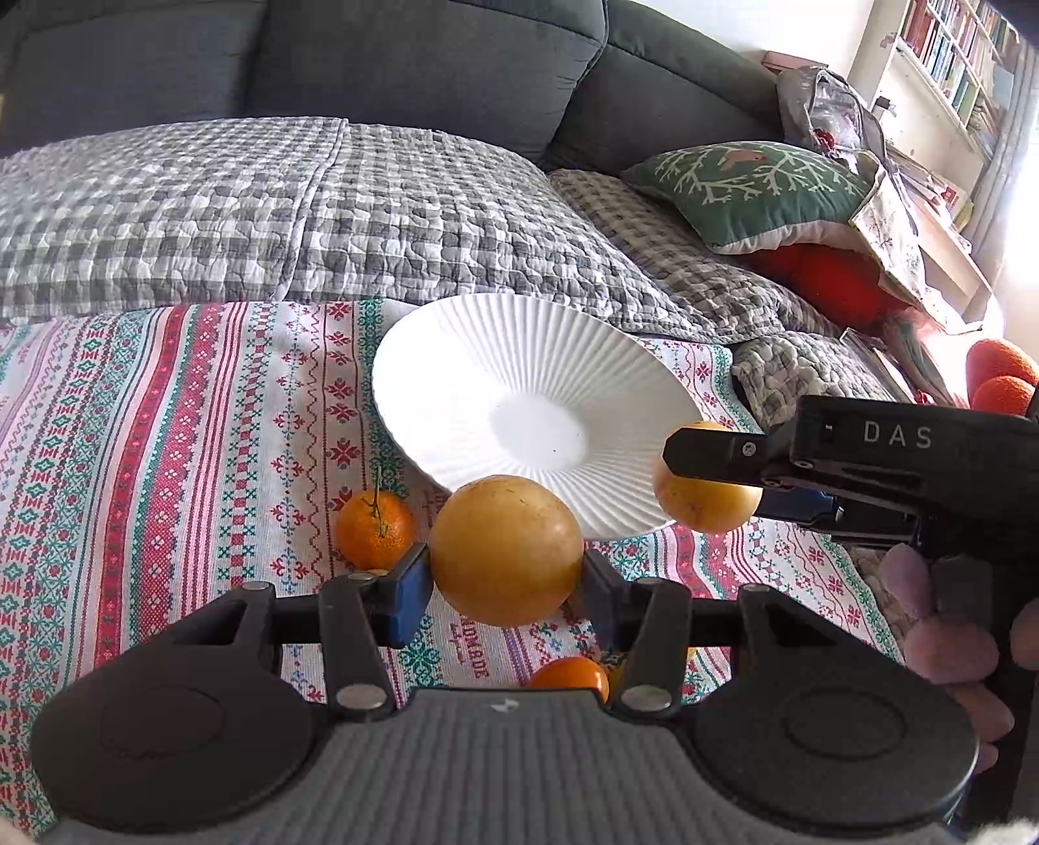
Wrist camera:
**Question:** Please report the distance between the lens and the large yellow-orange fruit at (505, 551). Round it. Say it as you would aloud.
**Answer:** five inches

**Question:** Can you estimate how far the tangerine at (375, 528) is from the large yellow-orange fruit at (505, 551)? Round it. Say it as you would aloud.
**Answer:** four inches

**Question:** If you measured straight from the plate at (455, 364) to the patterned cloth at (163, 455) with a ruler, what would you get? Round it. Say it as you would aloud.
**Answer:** seven inches

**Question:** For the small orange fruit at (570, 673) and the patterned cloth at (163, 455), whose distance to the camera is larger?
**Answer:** the patterned cloth

